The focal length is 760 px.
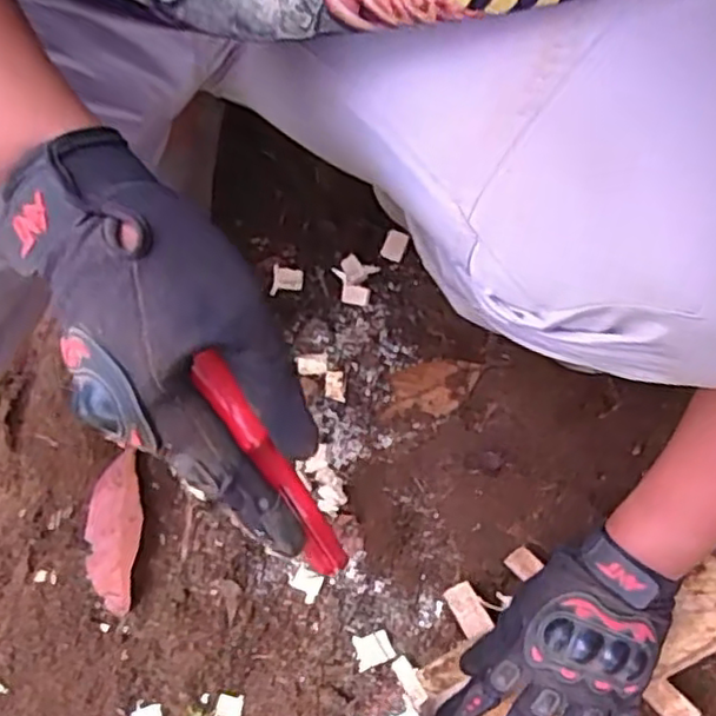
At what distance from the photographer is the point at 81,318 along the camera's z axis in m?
0.319

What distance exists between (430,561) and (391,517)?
0.165ft

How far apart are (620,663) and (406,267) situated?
408 millimetres

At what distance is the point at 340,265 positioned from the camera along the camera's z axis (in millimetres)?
740

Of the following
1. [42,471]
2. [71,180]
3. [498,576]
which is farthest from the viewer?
[42,471]

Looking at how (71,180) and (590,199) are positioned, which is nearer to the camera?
(590,199)

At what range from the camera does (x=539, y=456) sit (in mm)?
656

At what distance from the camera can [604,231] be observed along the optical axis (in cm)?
27.9

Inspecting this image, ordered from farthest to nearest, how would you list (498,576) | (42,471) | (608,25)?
(42,471)
(498,576)
(608,25)

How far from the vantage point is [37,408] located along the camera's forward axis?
731mm

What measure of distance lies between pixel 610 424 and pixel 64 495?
0.492 m

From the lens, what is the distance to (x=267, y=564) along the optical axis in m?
0.637

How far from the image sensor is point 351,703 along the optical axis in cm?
59.0

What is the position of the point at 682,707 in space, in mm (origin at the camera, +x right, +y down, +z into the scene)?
(245, 262, 520)

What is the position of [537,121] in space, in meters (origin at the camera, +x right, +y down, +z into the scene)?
(0.063, -0.077, 0.284)

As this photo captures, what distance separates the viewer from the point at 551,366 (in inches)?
26.72

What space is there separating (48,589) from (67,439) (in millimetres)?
137

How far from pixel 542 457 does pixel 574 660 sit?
0.221 m

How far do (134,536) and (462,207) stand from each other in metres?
0.469

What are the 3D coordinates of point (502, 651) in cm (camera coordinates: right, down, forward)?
(9.9, 20.2, 49.0)

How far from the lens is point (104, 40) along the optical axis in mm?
450

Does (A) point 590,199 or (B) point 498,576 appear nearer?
(A) point 590,199
